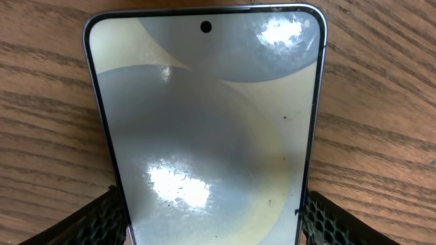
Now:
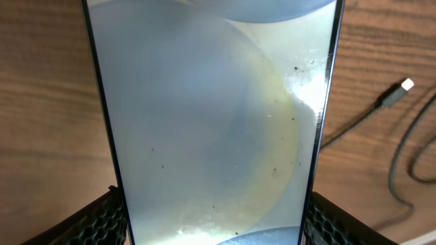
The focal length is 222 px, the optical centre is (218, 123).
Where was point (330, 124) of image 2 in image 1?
out of view
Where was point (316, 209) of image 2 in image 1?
on the gripper
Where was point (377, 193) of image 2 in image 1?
out of view
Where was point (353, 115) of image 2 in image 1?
out of view
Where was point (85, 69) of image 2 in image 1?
[14, 192]
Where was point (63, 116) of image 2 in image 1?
out of view
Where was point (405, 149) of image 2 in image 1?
out of view
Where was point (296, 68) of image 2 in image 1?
moved
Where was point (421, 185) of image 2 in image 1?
out of view
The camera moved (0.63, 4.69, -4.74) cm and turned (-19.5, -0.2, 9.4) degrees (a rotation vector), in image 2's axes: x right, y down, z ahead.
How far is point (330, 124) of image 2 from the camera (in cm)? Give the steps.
In image 1: out of view, so can't triangulate
Depth by eye ≈ 21.4 cm
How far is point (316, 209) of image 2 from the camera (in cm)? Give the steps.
In image 1: it moves with the camera, so can't triangulate
Depth by eye ≈ 8.3 cm
